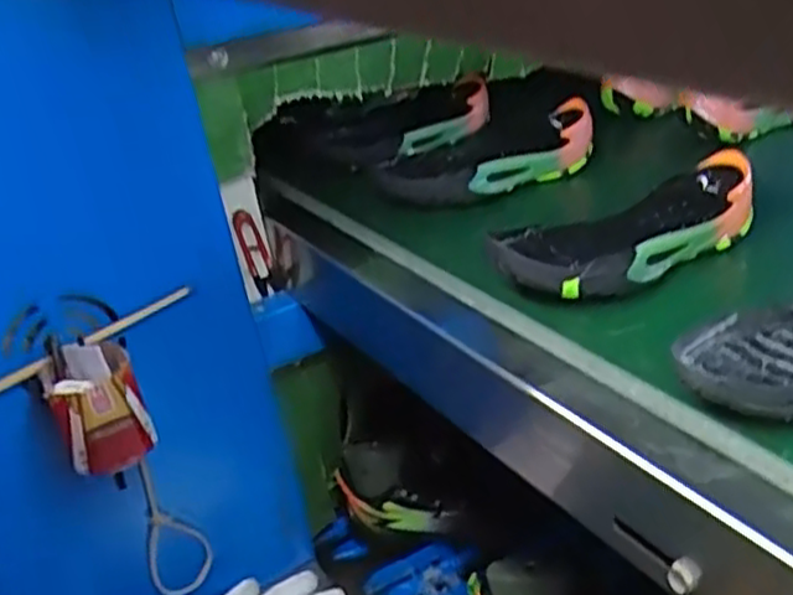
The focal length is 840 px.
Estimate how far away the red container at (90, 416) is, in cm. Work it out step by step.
Edge pixels: (72, 343), (119, 473)
Actual size ~ 11.1 cm
Size in pixels = sqrt((119 - 72)**2 + (473 - 343)**2) = 138 px
Depth = focal length * actual size / size in pixels = 840 * 11.1 / 138 = 67.6 cm
